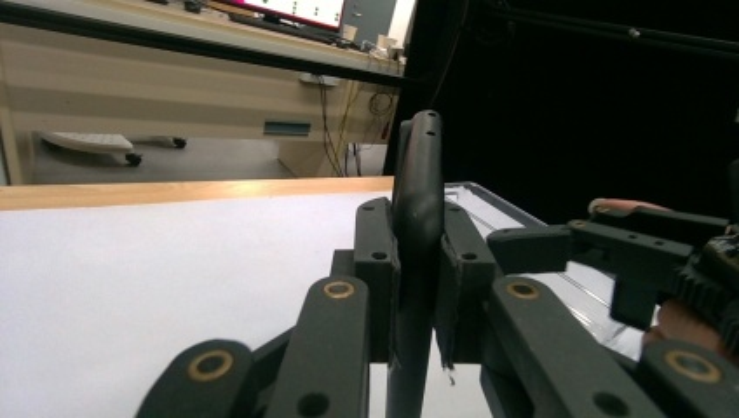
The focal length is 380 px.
Check: the surface at <471, 110> nearer than 0.8 m to camera? Answer: no
Check: the surface at <502, 133> nearer than 0.7 m to camera? Answer: no
Check: the surface at <522, 316> nearer than 0.2 m to camera? Answer: yes
